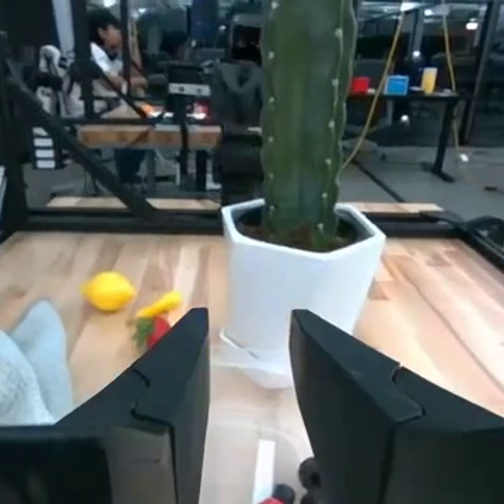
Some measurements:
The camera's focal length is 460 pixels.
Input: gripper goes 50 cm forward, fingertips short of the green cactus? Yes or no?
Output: no
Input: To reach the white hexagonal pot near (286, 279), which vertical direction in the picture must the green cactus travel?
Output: down
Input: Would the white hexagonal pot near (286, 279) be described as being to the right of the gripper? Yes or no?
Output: yes
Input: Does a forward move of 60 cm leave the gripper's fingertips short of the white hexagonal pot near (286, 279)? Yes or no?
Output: no
